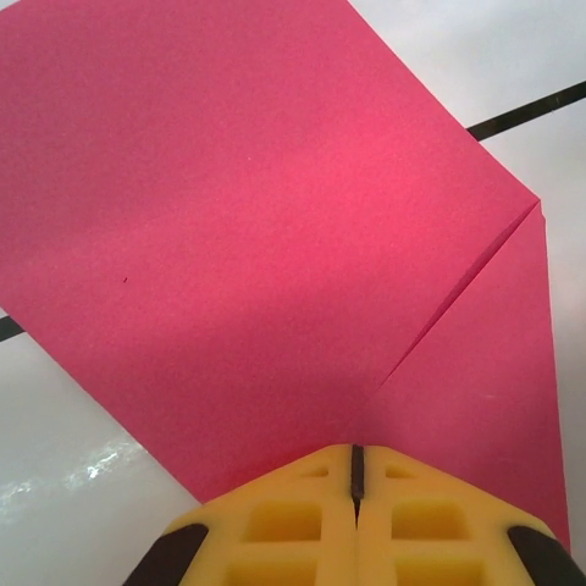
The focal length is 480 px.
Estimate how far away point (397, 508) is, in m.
0.070
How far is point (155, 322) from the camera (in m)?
0.093
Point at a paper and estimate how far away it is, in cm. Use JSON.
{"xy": [226, 210], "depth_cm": 9.8}
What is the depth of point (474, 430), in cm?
10.2
